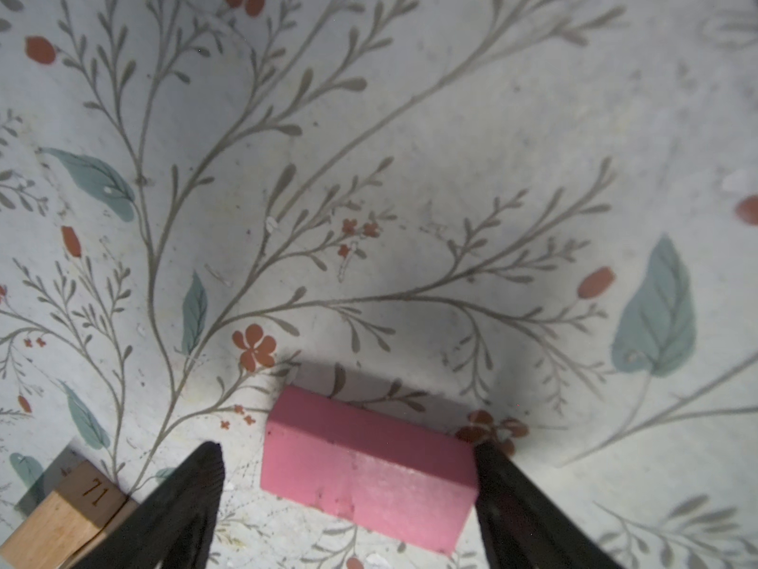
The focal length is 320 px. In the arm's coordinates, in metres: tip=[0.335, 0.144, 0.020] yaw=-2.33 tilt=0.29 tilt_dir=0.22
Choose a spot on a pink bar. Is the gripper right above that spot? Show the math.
Pink bar: pixel (353, 463)
Spot straight below the gripper: (344, 459)
Error right in the image ≈ 0.004 m
Error up in the image ≈ 0.004 m
Image right, in the arm's axes = (cos(yaw), sin(yaw)) = (cos(-2.33), sin(-2.33)) = (-0.688, -0.725)
Image up, in the arm's axes = (-sin(yaw), cos(yaw)) = (0.725, -0.688)
Move = error right × image right + error up × image up = 0.004 × (-0.688, -0.725) + 0.004 × (0.725, -0.688) = (0.000, -0.006) m
Target = tip + move = (0.335, 0.144) + (0.000, -0.006) = (0.335, 0.138) m
Distance to move = √(0.000² + (-0.006)²) = 0.006 m
Lined up (within 0.02 m)? 0.006 < 0.02, so yes
